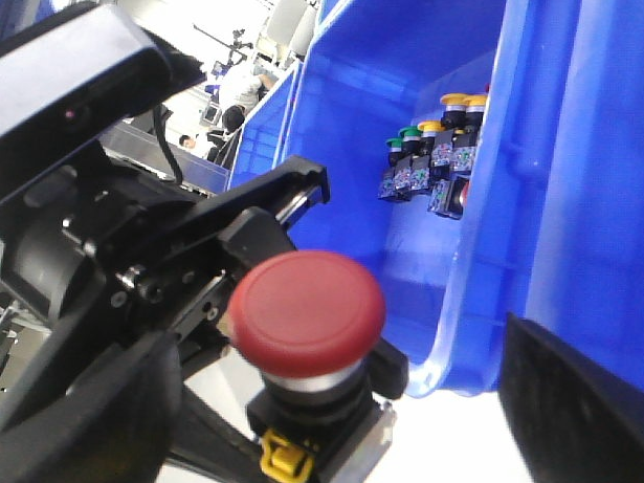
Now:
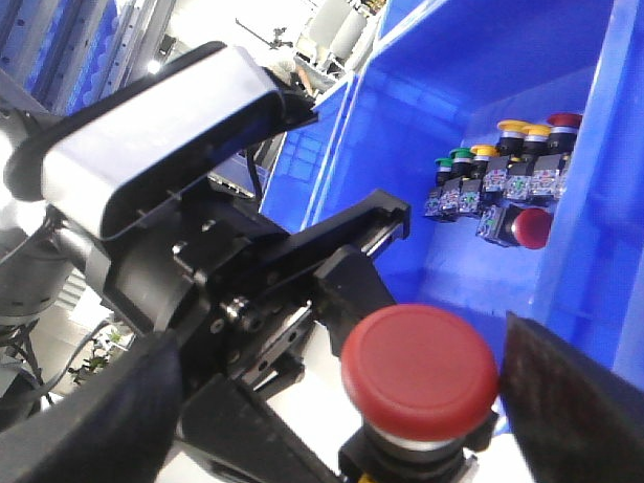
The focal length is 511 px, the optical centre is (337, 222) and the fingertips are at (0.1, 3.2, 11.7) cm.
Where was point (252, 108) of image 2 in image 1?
[127, 66]
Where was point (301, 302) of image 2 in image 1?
[215, 272]
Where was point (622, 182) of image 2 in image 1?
[537, 131]
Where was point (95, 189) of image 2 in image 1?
out of view
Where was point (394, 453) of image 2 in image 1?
[291, 400]
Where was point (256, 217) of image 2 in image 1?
[162, 190]
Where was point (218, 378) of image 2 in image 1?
[114, 349]
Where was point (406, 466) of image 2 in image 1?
[304, 411]
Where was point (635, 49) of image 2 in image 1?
out of view
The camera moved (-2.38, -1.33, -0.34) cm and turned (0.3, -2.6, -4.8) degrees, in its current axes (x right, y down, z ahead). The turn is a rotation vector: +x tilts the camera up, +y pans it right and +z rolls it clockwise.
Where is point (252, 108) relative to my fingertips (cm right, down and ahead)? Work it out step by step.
Same point in image 1: (127, 66)
Lens distortion: small
Without the rotation = (127, 66) rotated by (-0.3, 2.6, 4.8) degrees = (167, 56)
Shift in x = 167 − 252 = -85 px
Pixels from centre = 167 − 337 = -170 px
Depth = (focal length × move right − pixels from centre × move ahead) / shift = (511 × (-2.38) − (-170) × (-0.34)) / (-85) = (-1216.18 − 57.8) / (-85) = -1273.98 / (-85) = 15.0 cm
Right of the camera = (x − centre x) × depth / focal length = (252 − 337) × 15.0 / 511 = -2.5 cm
Down from the camera = (y − centre y) × depth / focal length = (108 − 222) × 15.0 / 511 = -3.3 cm
Offset = (right, down, depth) − fingertips = (-2.5, -3.3, 15.0) − (0.1, 3.2, 11.7) = (-2.6, -6.5, 3.3) cm
Between the fingers? no
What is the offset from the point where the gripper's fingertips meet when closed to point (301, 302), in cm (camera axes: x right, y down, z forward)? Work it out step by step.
Same point in image 1: (215, 272)
Lens distortion: small
Without the rotation = (215, 272) rotated by (-0.3, 2.6, 4.8) degrees = (235, 265)
Shift in x = 235 − 301 = -66 px
Pixels from centre = 235 − 337 = -102 px
Depth = (focal length × move right − pixels from centre × move ahead) / shift = (511 × (-2.38) − (-102) × (-0.34)) / (-66) = (-1216.18 − 34.68) / (-66) = -1250.86 / (-66) = 19.0 cm
Right of the camera = (x − centre x) × depth / focal length = (301 − 337) × 19.0 / 511 = -1.3 cm
Down from the camera = (y − centre y) × depth / focal length = (302 − 222) × 19.0 / 511 = 3.0 cm
Offset = (right, down, depth) − fingertips = (-1.3, 3.0, 19.0) − (0.1, 3.2, 11.7) = (-1.4, -0.2, 7.3) cm
Between the fingers? no
